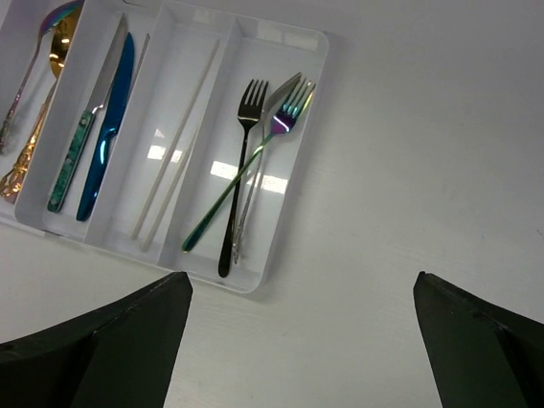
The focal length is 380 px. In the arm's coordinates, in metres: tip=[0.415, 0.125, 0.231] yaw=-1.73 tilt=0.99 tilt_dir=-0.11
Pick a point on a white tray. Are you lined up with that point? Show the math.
White tray: pixel (259, 48)
Spot straight below the gripper: (322, 280)
Error right in the picture ≈ -0.064 m
Error up in the picture ≈ 0.247 m
Picture right, in the arm's axes = (cos(yaw), sin(yaw)) = (cos(-1.73), sin(-1.73)) = (-0.159, -0.987)
Picture up, in the arm's axes = (-sin(yaw), cos(yaw)) = (0.987, -0.159)
Move = error right · picture right + error up · picture up = -0.064 · (-0.159, -0.987) + 0.247 · (0.987, -0.159) = (0.254, 0.024) m
Goal = tip + move = (0.415, 0.125) + (0.254, 0.024) = (0.669, 0.149) m
Distance to move = √(0.254² + 0.024²) = 0.255 m
Lined up (within 0.02 m)? 0.255 ≥ 0.02, so no
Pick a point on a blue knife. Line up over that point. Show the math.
Blue knife: pixel (123, 80)
Spot straight below the gripper: (322, 280)
Error right in the picture ≈ -0.215 m
Error up in the picture ≈ 0.219 m
Picture right, in the arm's axes = (cos(yaw), sin(yaw)) = (cos(-1.73), sin(-1.73)) = (-0.159, -0.987)
Picture up, in the arm's axes = (-sin(yaw), cos(yaw)) = (0.987, -0.159)
Move = error right · picture right + error up · picture up = -0.215 · (-0.159, -0.987) + 0.219 · (0.987, -0.159) = (0.250, 0.177) m
Goal = tip + move = (0.415, 0.125) + (0.250, 0.177) = (0.665, 0.302) m
Distance to move = √(0.250² + 0.177²) = 0.306 m
Lined up already (within 0.02 m)? 0.306 ≥ 0.02, so no
